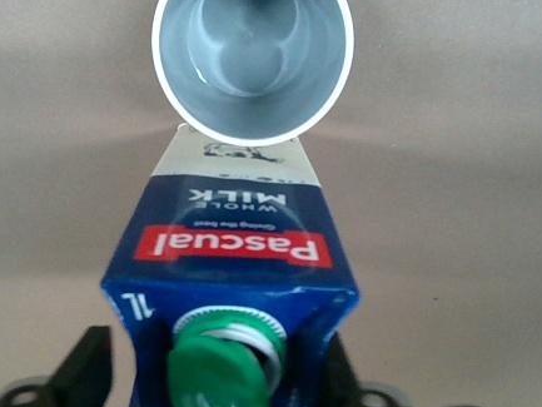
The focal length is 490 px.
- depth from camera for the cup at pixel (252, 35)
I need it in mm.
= 277
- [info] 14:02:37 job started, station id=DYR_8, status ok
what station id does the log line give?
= it's DYR_8
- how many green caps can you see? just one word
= one
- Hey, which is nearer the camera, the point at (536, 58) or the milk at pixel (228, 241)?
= milk at pixel (228, 241)
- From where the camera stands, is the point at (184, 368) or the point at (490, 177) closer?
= point at (184, 368)
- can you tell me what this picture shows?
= a blue pascual whole milk carton with a green cap is held by a gripper next to an open cup on a plain brownish surface.
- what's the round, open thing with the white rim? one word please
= cup
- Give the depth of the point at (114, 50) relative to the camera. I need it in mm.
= 280
